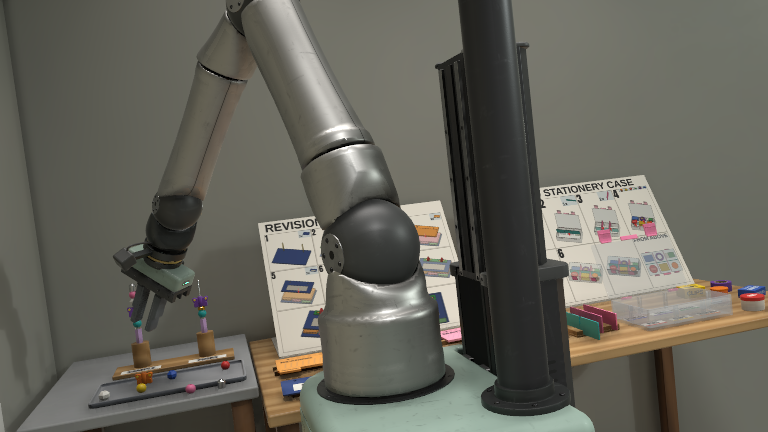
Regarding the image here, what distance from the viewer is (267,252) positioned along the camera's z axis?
139.2cm

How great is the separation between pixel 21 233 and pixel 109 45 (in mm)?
432

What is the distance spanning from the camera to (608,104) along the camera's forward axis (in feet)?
5.583

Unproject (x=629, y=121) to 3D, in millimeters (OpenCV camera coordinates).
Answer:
(643, -248, 1719)

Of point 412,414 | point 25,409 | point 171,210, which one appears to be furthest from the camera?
point 25,409

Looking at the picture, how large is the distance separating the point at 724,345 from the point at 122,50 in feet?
5.615

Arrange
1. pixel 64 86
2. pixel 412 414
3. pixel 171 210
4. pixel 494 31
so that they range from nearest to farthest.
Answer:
1. pixel 494 31
2. pixel 412 414
3. pixel 171 210
4. pixel 64 86

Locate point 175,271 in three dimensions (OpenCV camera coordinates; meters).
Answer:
(-0.343, 0.091, 1.079)

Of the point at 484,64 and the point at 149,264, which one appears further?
the point at 149,264

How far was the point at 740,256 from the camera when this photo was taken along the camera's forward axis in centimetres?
182.1

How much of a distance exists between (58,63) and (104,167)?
23.2 cm

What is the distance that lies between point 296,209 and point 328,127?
2.452 feet

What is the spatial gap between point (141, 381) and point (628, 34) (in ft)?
4.670

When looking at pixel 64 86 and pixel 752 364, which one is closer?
pixel 64 86

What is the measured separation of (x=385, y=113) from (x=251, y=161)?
0.333 metres

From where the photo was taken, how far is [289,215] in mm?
1500

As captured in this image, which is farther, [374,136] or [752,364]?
[752,364]

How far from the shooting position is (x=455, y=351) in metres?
0.878

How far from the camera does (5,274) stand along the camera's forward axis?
1.140 metres

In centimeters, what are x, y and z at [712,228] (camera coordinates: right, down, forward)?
(89.8, 3.4, 179.5)

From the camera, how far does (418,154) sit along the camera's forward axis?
157.4 cm

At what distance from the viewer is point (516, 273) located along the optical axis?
25.04 inches

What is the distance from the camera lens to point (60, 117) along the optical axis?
1.373 m
